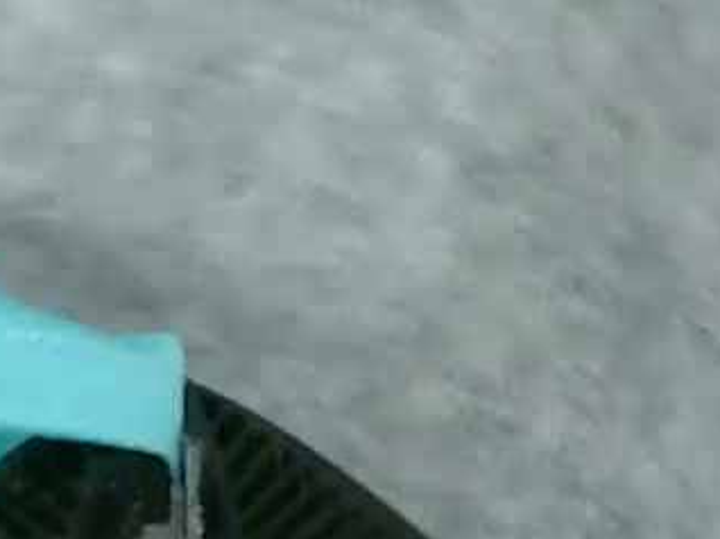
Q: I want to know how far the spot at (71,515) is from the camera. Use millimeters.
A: Maybe 103 mm.
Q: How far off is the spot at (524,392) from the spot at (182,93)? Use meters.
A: Around 0.071 m.
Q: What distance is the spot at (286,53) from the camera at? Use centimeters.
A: Close to 14.8 cm.
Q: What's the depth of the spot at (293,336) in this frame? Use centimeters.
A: Looks like 15.0 cm.
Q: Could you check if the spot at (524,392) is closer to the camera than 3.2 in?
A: No.
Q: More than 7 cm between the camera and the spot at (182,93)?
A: Yes.
